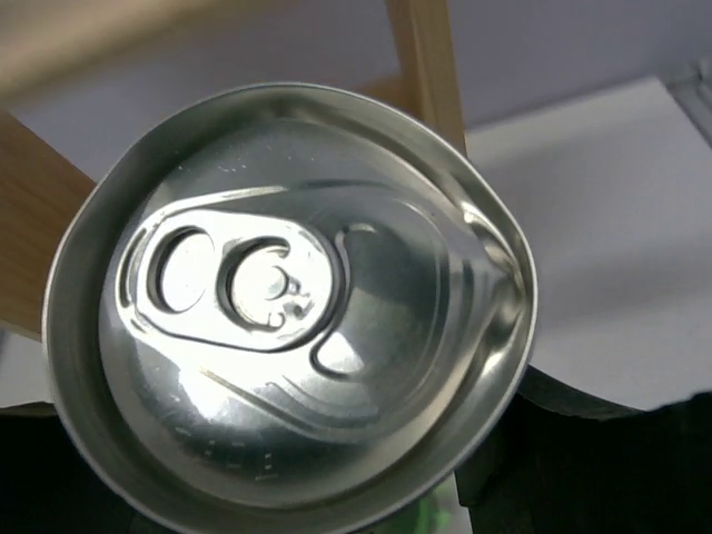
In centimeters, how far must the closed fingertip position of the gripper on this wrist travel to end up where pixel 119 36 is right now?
16.5

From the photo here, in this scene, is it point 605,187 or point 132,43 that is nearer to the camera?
point 132,43

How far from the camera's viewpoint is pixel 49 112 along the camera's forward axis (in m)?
0.548

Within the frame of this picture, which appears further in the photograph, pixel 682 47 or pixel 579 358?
pixel 682 47

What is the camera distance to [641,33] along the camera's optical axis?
1.863ft

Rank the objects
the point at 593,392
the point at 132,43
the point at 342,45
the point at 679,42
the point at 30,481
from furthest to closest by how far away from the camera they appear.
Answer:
the point at 679,42 > the point at 342,45 > the point at 593,392 > the point at 132,43 > the point at 30,481

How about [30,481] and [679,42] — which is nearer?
[30,481]

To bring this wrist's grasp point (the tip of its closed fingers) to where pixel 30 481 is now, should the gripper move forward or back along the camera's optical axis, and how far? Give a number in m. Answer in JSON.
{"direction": "back", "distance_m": 0.119}

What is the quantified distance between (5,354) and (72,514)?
3.094ft

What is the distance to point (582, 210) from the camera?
55.4cm

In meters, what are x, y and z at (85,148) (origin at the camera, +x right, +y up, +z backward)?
(-0.382, 0.159, -0.591)

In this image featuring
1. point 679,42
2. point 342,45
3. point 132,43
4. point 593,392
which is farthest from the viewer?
point 679,42

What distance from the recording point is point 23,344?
741 mm

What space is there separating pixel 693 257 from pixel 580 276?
0.396 feet

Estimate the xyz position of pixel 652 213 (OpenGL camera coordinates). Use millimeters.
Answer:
(348, 63, -525)

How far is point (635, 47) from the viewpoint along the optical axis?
1.918 feet

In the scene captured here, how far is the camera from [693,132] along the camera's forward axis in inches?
22.13

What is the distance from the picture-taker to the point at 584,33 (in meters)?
0.558

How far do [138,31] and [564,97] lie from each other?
0.615 metres

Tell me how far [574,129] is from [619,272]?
233 mm

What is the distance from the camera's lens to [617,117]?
1.998 ft

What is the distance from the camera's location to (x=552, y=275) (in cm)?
52.4

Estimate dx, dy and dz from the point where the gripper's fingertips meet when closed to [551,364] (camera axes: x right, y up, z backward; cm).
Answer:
(20.8, -9.0, -32.6)

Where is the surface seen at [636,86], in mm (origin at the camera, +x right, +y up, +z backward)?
(394, 259, -627)

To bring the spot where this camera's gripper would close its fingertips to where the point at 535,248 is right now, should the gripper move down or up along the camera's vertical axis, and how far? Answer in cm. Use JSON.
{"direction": "up", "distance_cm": 3.8}

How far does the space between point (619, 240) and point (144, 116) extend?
2.013ft

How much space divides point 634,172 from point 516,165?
147 mm
